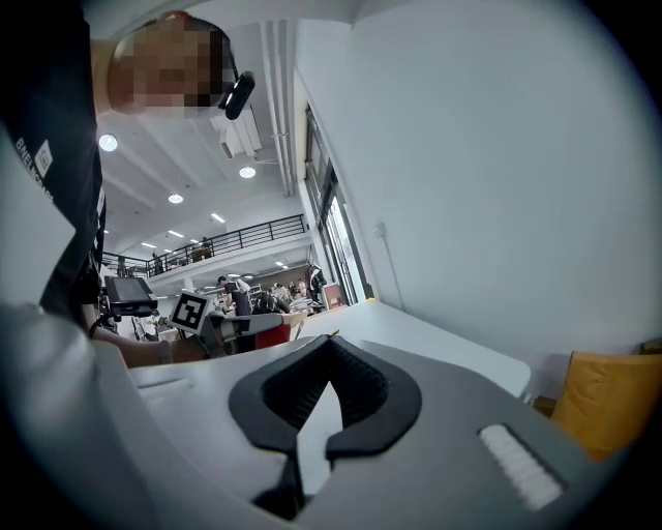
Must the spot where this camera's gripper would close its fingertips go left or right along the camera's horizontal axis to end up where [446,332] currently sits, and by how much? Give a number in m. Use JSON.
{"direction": "right", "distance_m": 0.411}

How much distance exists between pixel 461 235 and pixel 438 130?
389 mm

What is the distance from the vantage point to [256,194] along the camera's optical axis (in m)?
5.87

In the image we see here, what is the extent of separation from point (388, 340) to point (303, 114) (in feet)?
13.97

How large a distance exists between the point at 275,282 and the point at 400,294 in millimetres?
5783

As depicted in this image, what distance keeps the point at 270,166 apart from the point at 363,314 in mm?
6083

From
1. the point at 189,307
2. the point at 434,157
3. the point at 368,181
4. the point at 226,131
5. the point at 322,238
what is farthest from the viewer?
the point at 322,238

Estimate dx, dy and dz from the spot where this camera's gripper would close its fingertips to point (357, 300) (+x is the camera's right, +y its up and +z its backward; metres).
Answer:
(0.550, -0.808, -2.932)

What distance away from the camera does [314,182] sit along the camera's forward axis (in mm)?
4424

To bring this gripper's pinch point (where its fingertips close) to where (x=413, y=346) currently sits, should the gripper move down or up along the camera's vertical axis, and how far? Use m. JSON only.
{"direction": "down", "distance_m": 0.244}

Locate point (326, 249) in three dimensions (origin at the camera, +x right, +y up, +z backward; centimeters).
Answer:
(-12.4, 24.7, -499.3)

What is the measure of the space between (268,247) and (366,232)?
530.2 centimetres

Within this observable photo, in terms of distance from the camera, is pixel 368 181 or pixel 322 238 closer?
pixel 368 181

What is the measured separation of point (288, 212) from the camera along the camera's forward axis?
6.20m

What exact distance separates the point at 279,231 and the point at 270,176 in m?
2.34

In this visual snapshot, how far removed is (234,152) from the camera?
3.70 m

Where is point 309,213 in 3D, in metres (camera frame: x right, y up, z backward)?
(-0.698, 1.502, -5.217)

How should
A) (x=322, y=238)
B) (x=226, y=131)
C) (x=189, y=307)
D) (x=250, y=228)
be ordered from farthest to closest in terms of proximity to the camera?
(x=250, y=228), (x=322, y=238), (x=226, y=131), (x=189, y=307)

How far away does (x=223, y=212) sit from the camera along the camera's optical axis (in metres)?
5.63

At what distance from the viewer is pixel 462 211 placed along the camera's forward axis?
434 mm

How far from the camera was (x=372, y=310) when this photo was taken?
1027 millimetres

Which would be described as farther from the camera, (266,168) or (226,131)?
(266,168)

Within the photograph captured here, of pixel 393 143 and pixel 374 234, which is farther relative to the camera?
pixel 374 234

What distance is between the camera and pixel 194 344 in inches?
7.37

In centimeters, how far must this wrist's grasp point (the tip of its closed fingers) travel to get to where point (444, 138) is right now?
68.5

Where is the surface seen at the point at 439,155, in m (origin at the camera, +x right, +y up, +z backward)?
(0.400, 0.374, -0.446)

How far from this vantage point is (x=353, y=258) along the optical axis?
8.772ft
